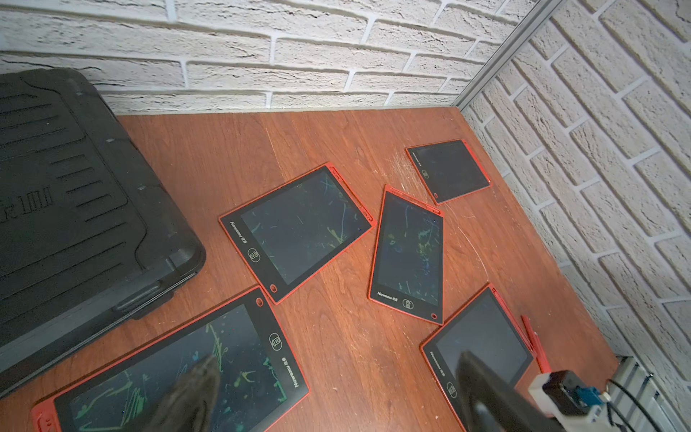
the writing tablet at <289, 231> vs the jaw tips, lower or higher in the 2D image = Higher
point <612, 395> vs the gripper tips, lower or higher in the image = Lower
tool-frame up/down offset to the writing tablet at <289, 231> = Down by 10 cm
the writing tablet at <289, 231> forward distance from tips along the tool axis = 27 cm
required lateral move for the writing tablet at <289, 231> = Left
